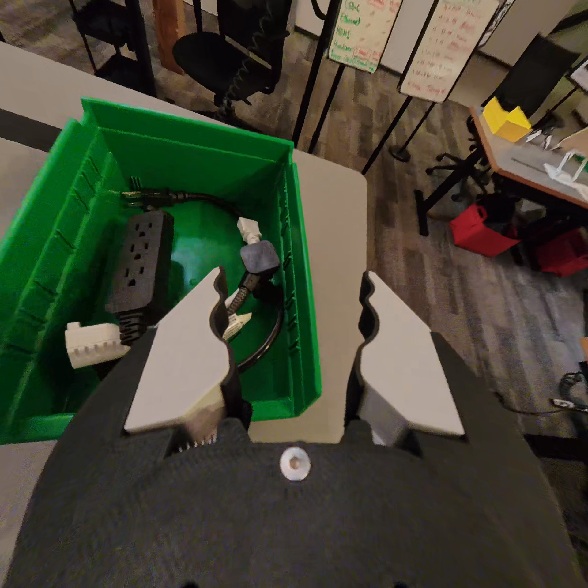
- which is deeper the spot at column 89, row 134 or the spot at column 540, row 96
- The spot at column 540, row 96.
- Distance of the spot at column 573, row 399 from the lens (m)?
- About 1.77m from the camera.
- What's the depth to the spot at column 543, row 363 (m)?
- 1.86m or so.
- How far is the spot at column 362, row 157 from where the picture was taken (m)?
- 2.43m.
